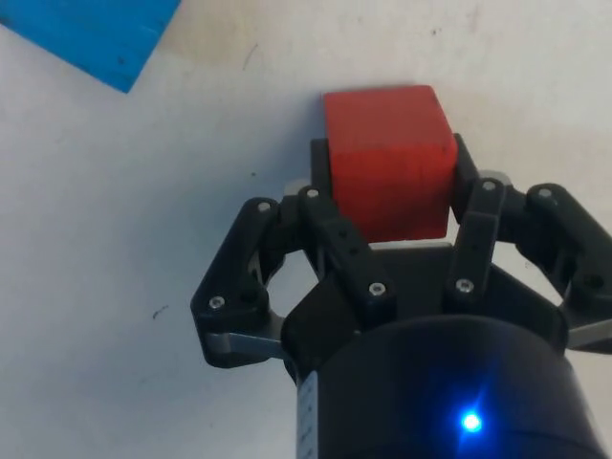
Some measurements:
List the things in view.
A black gripper with a glowing blue light, a red block, a flat blue item and a pale, marked surface.
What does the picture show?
A black robot gripper is holding a red block over a whitish surface, with part of a flat blue item at the top left.
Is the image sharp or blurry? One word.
Blurry
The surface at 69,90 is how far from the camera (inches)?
The surface at 69,90 appears at a camera distance of 10.4 inches.
